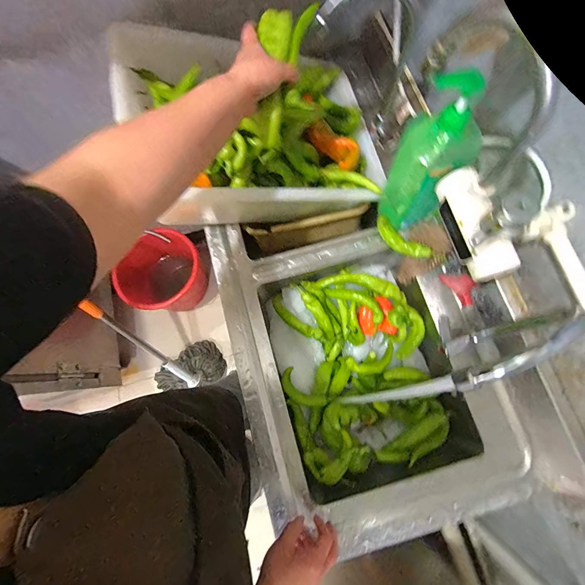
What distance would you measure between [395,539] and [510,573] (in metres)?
0.70

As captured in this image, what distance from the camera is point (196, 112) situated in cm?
33.6

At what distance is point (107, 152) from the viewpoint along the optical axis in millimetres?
291

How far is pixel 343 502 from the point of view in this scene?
510mm

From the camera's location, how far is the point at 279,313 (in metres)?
0.66

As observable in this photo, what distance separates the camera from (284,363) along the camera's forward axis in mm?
626

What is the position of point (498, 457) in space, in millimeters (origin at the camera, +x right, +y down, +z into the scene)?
(367, 293, 543)

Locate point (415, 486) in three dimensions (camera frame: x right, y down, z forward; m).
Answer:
(0.201, 0.318, 0.500)

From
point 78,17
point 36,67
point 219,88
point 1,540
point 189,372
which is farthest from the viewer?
point 189,372

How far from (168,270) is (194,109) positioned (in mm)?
1107

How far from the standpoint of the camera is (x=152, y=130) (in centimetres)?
31.3

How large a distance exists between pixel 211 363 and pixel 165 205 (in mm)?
1002

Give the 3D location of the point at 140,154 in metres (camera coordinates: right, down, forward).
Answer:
(-0.153, -0.139, 0.307)

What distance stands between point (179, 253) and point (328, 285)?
0.89 metres

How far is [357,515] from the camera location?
0.50 metres

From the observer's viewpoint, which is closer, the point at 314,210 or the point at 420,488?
the point at 420,488

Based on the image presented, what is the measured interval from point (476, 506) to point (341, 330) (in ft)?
1.21

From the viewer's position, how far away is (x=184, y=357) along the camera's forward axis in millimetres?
1291

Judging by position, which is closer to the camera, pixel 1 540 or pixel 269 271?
pixel 1 540

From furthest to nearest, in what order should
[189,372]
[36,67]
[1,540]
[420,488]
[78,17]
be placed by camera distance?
[189,372], [36,67], [78,17], [420,488], [1,540]

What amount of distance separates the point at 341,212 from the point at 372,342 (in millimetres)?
292

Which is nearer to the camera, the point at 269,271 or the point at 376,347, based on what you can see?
the point at 269,271

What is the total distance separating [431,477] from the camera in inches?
19.78
